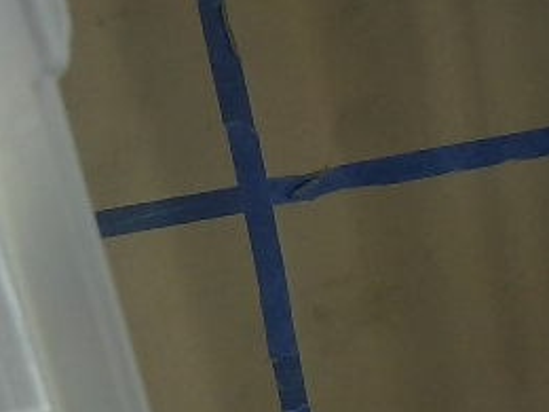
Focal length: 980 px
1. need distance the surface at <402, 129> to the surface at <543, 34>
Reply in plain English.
I'd say 55 millimetres.
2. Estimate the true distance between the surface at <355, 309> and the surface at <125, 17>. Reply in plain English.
About 128 millimetres, straight-line.
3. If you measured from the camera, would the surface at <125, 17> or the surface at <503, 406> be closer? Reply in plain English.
That's the surface at <125, 17>.
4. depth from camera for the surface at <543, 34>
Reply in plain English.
Somewhere near 314 millimetres.
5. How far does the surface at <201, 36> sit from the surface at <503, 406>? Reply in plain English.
Looks like 174 millimetres.
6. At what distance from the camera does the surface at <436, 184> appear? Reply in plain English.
About 331 millimetres from the camera.
